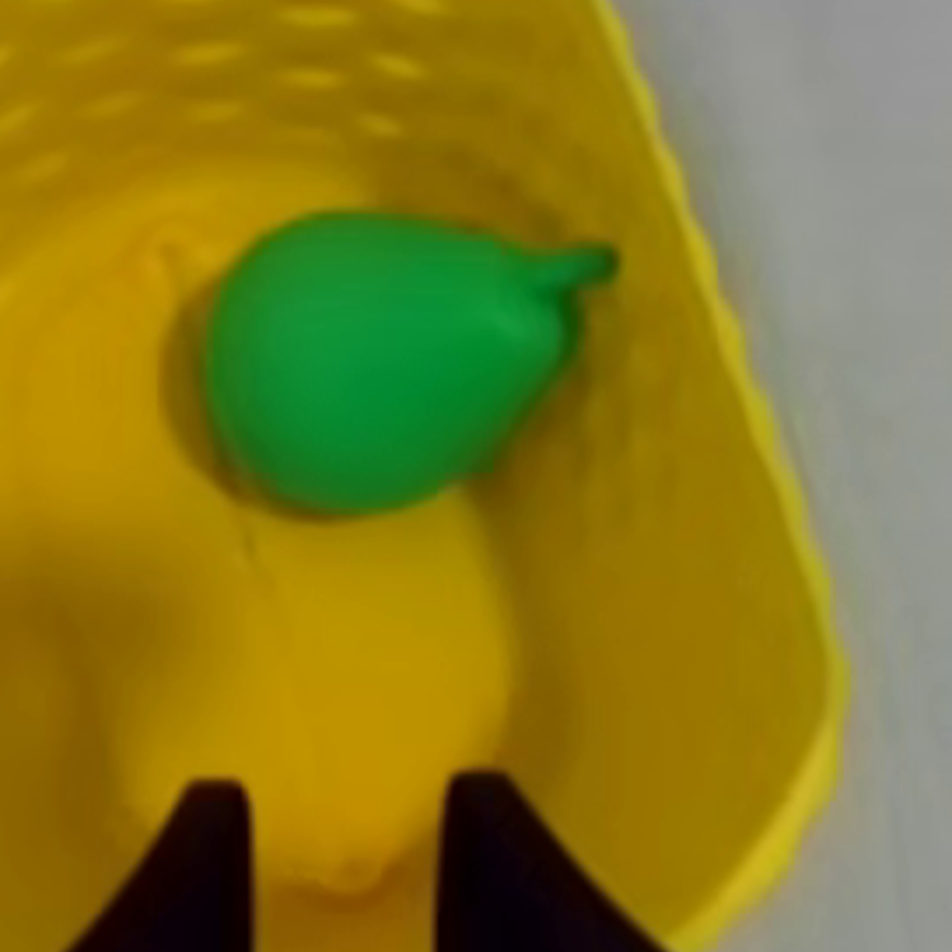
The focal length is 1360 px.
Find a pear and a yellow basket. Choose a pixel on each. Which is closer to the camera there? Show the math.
Pear: at (393, 323), depth ≈ 25.2 cm
Yellow basket: at (26, 635), depth ≈ 30.5 cm
Depths: 25.2 < 30.5
Answer: pear
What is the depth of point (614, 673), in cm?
28.4
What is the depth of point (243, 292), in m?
0.26
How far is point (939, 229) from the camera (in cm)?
31.9
